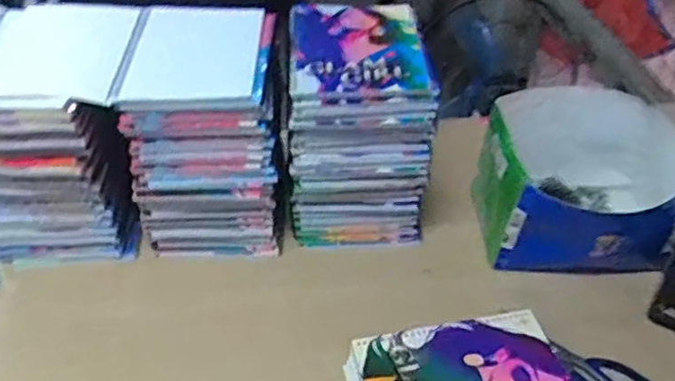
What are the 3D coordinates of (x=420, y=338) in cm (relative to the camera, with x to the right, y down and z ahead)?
(8.7, 15.6, 70.2)

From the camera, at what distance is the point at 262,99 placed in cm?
71.8

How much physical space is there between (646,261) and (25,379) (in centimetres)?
72.0

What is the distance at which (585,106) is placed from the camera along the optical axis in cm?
87.4

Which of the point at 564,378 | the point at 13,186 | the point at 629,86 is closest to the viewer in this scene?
the point at 564,378

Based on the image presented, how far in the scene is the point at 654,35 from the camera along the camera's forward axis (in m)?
1.65

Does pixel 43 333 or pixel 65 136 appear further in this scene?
pixel 43 333

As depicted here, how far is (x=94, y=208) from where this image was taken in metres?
0.78

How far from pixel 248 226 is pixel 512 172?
323 mm

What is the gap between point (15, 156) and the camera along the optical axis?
28.63 inches

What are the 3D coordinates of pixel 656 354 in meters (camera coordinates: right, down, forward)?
(0.362, 0.186, 0.762)

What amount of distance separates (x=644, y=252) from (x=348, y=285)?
35.4cm

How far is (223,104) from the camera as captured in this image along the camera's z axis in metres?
0.70

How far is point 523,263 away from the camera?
82.7 centimetres

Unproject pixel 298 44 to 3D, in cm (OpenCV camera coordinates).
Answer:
(-4.7, -17.4, 78.7)

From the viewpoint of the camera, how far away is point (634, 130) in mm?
839

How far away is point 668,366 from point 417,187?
1.128 feet

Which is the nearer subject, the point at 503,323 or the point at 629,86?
the point at 503,323

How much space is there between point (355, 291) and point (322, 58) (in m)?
0.29

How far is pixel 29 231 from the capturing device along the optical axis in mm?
803

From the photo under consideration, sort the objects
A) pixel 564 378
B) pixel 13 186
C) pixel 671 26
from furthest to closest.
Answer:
1. pixel 671 26
2. pixel 13 186
3. pixel 564 378

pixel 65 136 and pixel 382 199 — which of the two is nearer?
pixel 65 136

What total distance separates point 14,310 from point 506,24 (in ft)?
5.22
